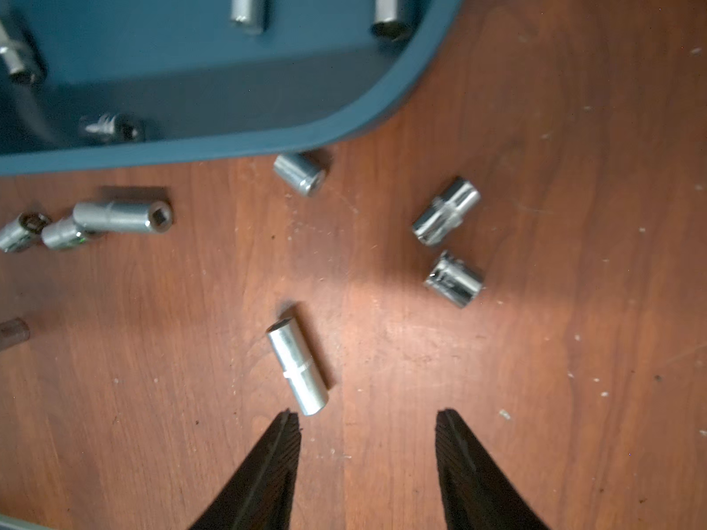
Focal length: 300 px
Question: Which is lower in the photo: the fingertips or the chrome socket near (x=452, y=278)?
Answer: The fingertips.

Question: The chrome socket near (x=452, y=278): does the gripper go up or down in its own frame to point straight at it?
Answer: Up.

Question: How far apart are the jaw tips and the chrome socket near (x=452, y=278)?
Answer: ~6.4 centimeters.

